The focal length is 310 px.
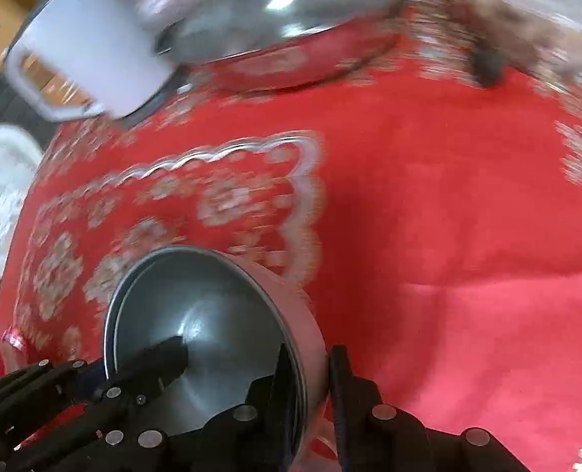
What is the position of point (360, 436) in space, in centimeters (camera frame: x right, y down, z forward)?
(1.7, 5.1, 6.6)

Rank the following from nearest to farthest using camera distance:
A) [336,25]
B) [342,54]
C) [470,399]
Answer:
[470,399] < [336,25] < [342,54]

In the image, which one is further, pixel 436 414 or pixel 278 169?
pixel 278 169

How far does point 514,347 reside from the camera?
141 mm

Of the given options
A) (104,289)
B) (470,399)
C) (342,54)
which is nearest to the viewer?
(470,399)

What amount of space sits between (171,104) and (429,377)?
411 millimetres

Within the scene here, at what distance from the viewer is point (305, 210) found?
0.227m

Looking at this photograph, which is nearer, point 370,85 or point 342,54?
point 342,54

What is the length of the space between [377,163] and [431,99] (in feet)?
0.273

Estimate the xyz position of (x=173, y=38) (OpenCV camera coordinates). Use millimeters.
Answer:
(-136, -231, 287)

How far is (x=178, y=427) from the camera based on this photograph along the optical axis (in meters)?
0.124

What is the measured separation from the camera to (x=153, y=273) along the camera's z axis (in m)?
0.129

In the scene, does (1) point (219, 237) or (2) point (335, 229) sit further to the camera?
(1) point (219, 237)

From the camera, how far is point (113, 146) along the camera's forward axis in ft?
1.287

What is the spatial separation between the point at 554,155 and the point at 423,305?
6.50 inches

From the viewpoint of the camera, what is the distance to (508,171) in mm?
181

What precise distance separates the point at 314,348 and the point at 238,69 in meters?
0.233

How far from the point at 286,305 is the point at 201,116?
293 mm

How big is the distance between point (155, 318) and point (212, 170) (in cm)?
17.5

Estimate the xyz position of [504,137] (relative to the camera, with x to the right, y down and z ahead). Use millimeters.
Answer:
(163, -83, 191)

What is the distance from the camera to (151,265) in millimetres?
126

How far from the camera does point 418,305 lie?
174mm

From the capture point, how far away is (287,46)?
20.2 cm
